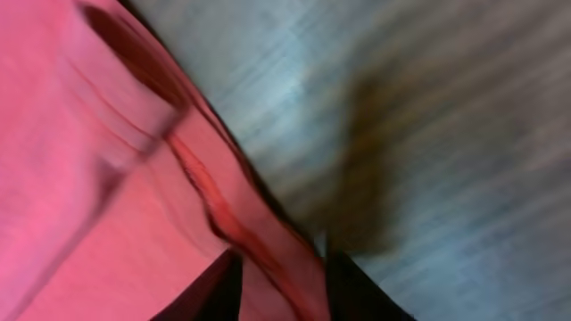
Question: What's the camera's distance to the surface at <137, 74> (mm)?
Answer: It's roughly 97 mm from the lens.

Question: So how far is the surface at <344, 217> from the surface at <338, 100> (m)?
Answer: Close to 0.039 m.

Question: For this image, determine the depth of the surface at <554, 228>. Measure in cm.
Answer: About 8.6 cm from the camera.

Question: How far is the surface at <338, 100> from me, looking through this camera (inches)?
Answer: 3.5 in.

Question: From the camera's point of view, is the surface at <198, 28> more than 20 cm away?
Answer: no

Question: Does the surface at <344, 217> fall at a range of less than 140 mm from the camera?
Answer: yes

